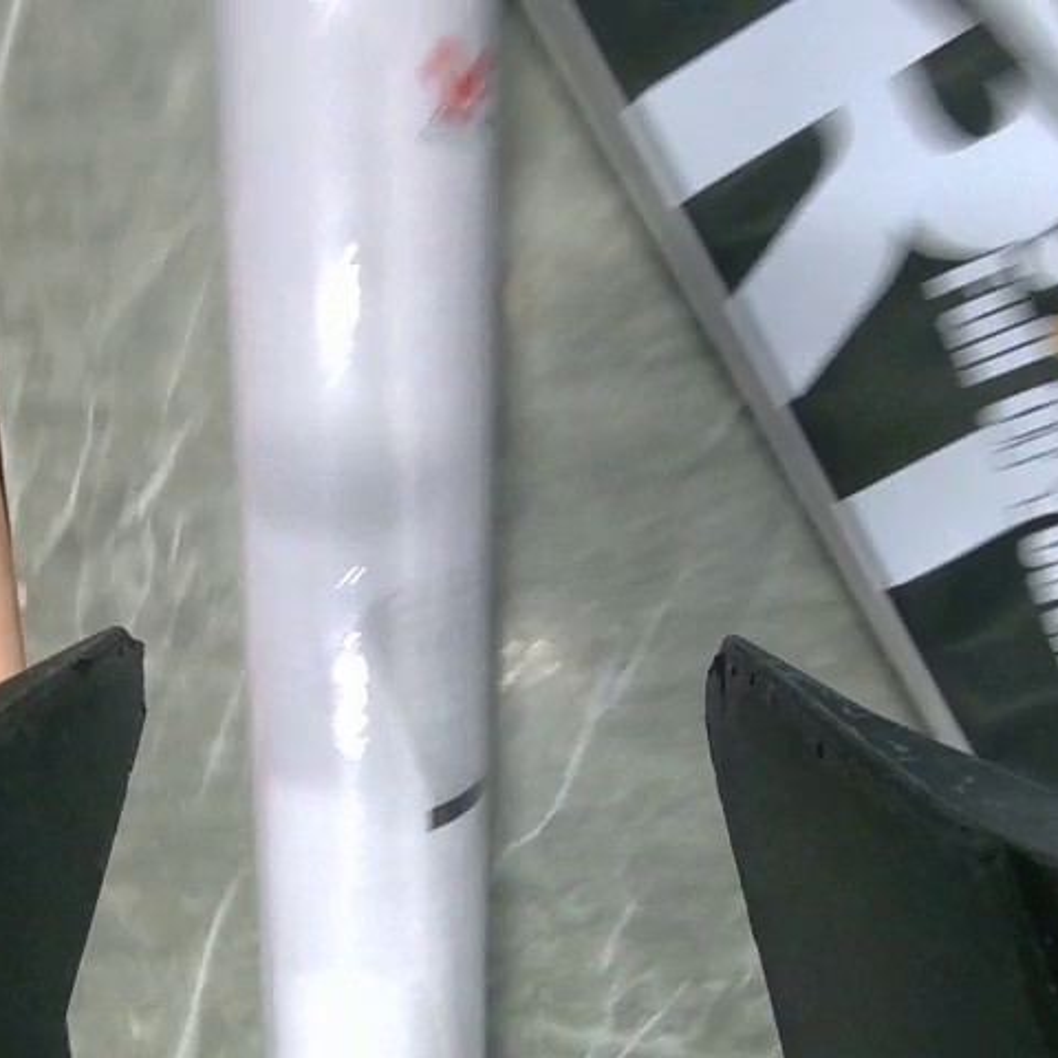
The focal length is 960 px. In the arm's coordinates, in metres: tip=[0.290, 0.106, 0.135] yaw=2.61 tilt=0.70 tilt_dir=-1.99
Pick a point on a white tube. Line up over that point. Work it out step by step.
White tube: pixel (360, 175)
Where the gripper would land: (479, 531)
Gap right in the image ≈ -0.025 m
Gap up in the image ≈ 0.083 m
Image right, in the arm's axes = (cos(yaw), sin(yaw)) = (cos(2.61), sin(2.61)) = (-0.862, 0.507)
Image up, in the arm's axes = (-sin(yaw), cos(yaw)) = (-0.507, -0.862)
Move = gap right × image right + gap up × image up = -0.025 × (-0.862, 0.507) + 0.083 × (-0.507, -0.862) = (-0.021, -0.084) m
Goal = tip + move = (0.290, 0.106) + (-0.021, -0.084) = (0.269, 0.022) m
Length of the move = √((-0.021)² + (-0.084)²) = 0.087 m
Lined up to begin with (within 0.02 m)? 0.087 ≥ 0.02, so no
